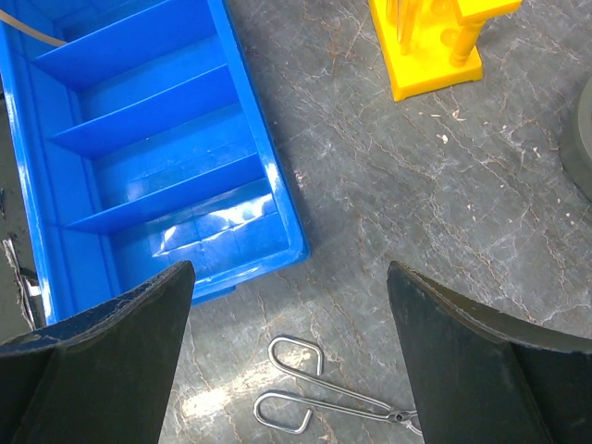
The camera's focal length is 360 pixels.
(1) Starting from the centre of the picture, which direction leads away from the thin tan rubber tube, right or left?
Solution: right
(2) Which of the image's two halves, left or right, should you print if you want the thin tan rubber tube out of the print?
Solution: right
